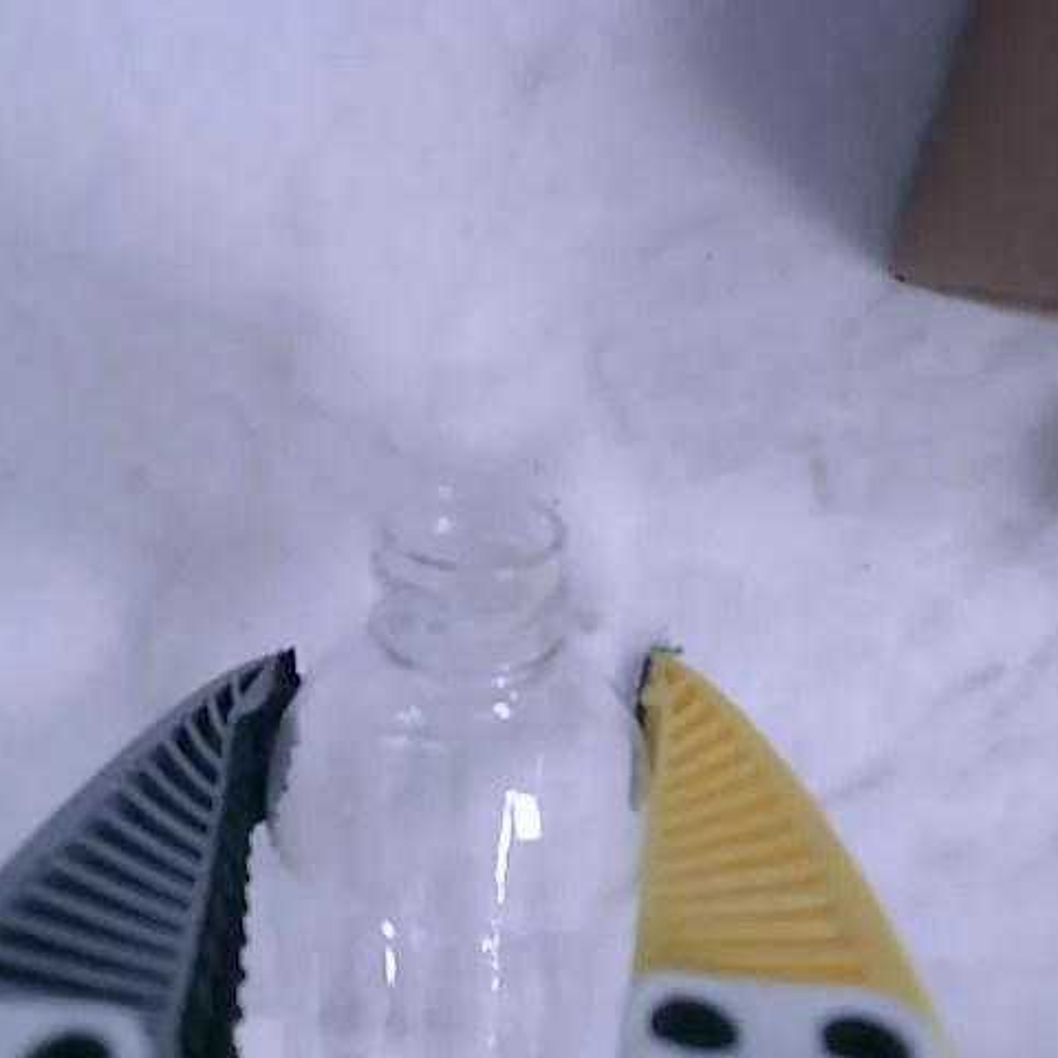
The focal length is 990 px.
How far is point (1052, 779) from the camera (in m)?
0.154
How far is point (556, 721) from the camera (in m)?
0.116
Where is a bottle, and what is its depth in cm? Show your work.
Location: (459, 770)
Edge pixels: (274, 773), (642, 773)
Apparent span = 642 − 274 = 368 px
Actual span ≈ 4.3 cm
Depth = focal length × actual span ÷ apparent span = 990 × 4.3 ÷ 368 = 11.6 cm
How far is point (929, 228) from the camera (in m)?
0.121
